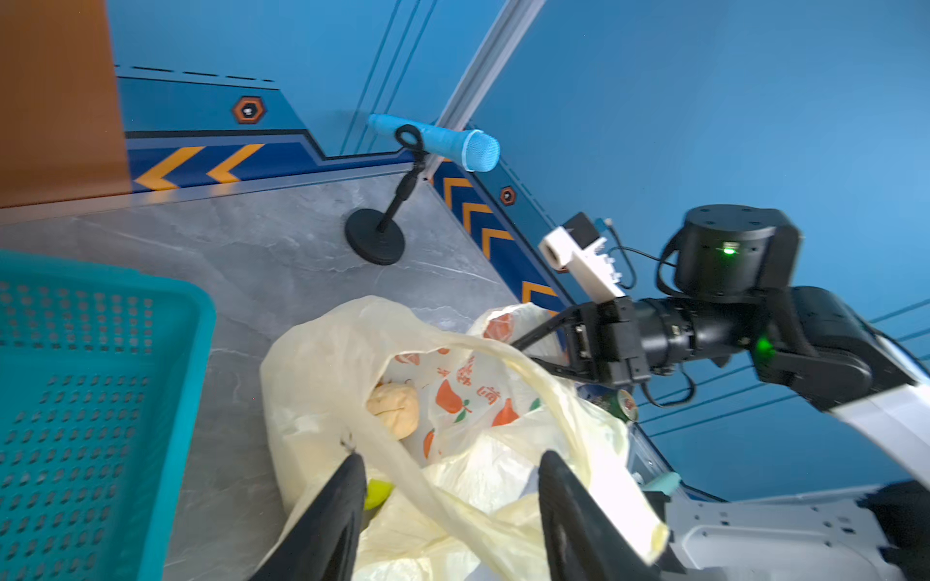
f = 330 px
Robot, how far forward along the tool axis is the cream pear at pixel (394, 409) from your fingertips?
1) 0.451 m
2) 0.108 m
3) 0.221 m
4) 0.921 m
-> 3
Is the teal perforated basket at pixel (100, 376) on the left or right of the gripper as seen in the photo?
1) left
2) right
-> 1
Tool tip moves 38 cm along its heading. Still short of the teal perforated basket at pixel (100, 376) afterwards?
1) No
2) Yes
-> 1
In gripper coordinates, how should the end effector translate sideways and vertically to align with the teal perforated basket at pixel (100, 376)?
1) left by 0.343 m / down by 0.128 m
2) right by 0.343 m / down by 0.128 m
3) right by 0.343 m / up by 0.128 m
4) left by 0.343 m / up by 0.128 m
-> 1
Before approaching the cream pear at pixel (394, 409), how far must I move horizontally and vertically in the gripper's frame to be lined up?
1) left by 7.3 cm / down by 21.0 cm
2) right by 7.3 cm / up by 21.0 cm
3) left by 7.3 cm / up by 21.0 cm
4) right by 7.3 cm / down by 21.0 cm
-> 1
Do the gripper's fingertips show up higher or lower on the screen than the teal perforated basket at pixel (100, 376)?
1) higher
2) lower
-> 2
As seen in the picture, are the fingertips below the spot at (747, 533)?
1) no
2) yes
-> 1
